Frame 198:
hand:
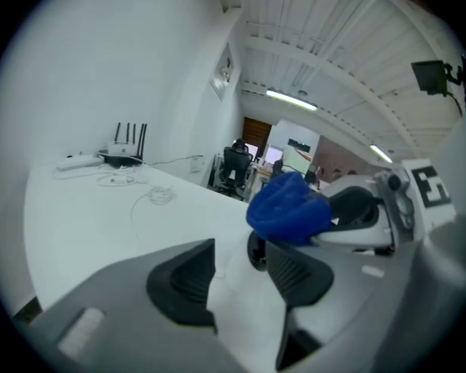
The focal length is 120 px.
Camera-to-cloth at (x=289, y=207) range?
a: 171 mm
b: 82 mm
b
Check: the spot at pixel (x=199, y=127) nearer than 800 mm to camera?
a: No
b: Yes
a
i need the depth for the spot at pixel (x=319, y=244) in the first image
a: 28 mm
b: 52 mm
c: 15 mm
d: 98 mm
d
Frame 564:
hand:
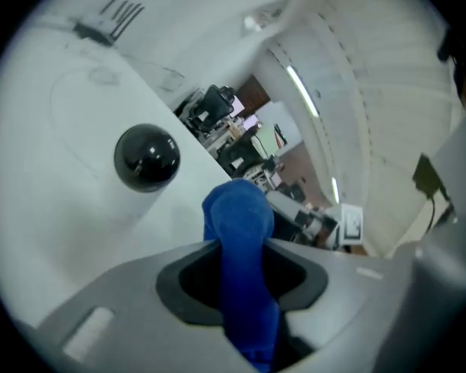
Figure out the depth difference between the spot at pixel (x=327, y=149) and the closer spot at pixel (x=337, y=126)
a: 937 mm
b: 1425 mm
a
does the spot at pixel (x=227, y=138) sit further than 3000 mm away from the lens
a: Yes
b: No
b
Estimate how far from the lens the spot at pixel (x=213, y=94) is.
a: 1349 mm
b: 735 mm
a
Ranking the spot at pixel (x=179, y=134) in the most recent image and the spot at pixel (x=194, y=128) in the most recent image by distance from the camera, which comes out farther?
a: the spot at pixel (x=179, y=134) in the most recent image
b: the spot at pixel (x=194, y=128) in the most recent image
b
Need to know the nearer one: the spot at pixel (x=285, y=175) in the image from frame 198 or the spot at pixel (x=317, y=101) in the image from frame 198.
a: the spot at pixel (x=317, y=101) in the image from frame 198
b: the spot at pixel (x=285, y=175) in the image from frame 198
b
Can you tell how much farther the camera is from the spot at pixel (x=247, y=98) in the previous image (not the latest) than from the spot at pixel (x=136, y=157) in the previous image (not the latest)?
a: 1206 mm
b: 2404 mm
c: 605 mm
b
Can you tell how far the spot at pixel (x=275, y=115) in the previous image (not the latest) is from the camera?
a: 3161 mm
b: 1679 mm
a
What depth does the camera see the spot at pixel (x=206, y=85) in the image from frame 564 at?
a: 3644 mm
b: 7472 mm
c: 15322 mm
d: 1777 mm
d
